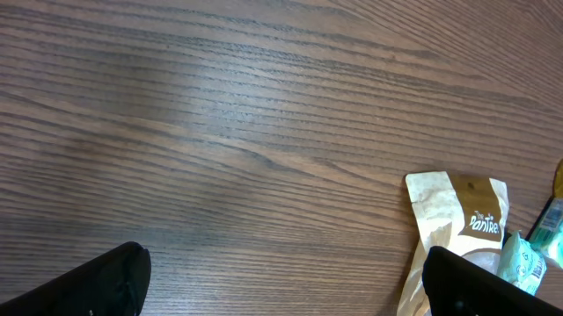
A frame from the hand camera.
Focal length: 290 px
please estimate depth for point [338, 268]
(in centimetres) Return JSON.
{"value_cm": 26.0}
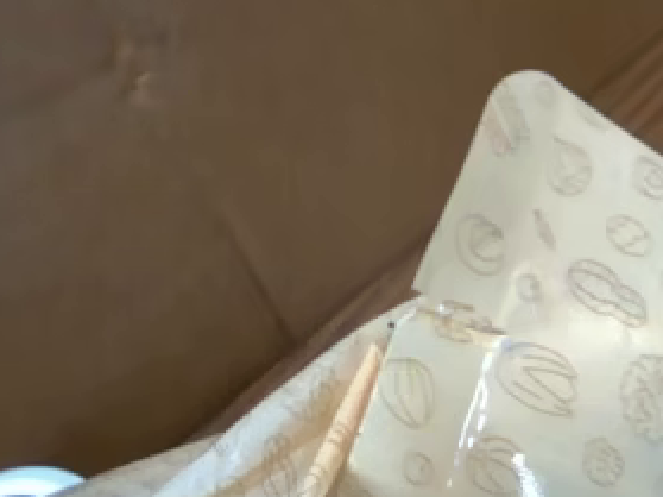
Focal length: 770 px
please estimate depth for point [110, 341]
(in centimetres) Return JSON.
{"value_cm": 24.0}
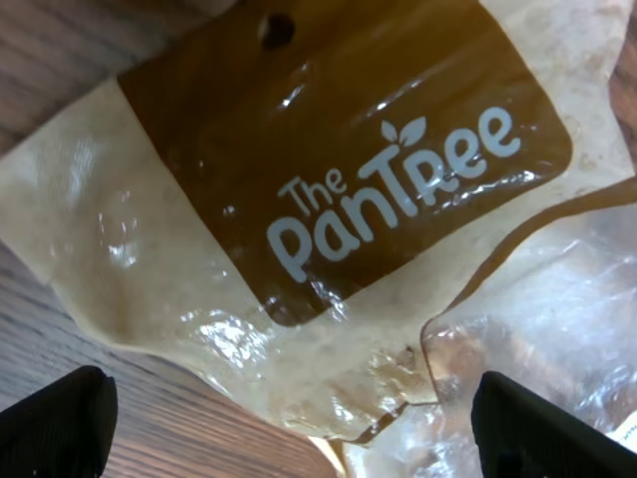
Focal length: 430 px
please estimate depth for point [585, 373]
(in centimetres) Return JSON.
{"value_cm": 13.7}
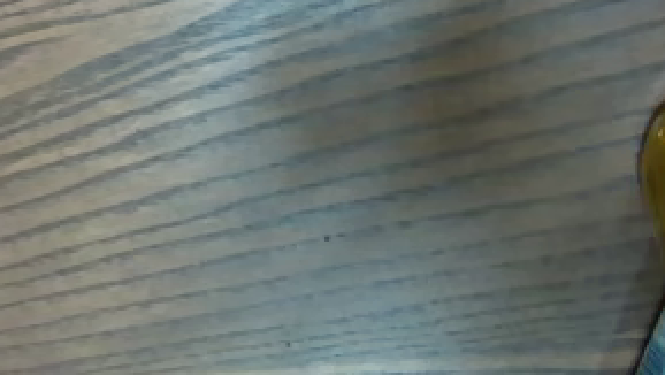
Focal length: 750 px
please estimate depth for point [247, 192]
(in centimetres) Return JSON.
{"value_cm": 23.3}
